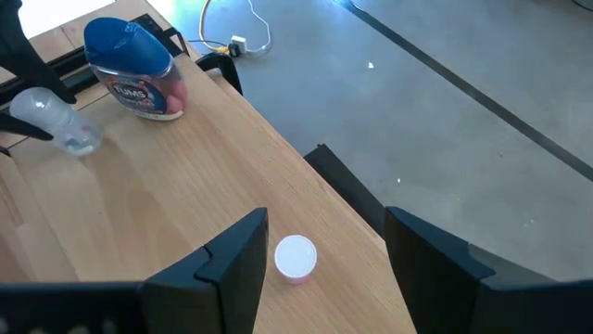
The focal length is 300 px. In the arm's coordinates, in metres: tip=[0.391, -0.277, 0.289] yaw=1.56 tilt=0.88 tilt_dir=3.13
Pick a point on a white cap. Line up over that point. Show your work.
White cap: pixel (295, 254)
Going straight down, the gripper lands at: (316, 284)
Error right in the picture ≈ -0.016 m
Error up in the picture ≈ 0.007 m
Picture right, in the arm's axes = (cos(yaw), sin(yaw)) = (cos(1.56), sin(1.56)) = (0.011, 1.000)
Picture up, in the arm's axes = (-sin(yaw), cos(yaw)) = (-1.000, 0.011)
Move = error right × picture right + error up × picture up = -0.016 × (0.011, 1.000) + 0.007 × (-1.000, 0.011) = (-0.007, -0.016) m
Goal = tip + move = (0.391, -0.277) + (-0.007, -0.016) = (0.384, -0.293) m
Distance to move = √((-0.007)² + (-0.016)²) = 0.017 m
Already lined up (within 0.02 m)? 0.017 < 0.02, so yes
